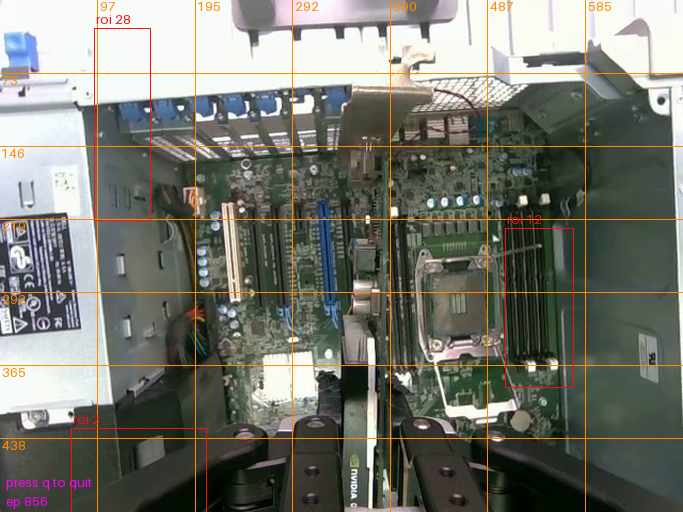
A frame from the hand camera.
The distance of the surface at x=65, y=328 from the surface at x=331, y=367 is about 216 millimetres.
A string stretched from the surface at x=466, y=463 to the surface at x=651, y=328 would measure 248 millimetres.
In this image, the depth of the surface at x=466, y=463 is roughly 89 millimetres.
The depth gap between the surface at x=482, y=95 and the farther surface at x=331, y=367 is 82 millimetres.
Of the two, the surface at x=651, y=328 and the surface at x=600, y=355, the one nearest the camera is the surface at x=651, y=328.
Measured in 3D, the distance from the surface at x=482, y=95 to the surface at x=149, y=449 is 319 millimetres.
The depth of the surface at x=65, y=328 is 229 millimetres.
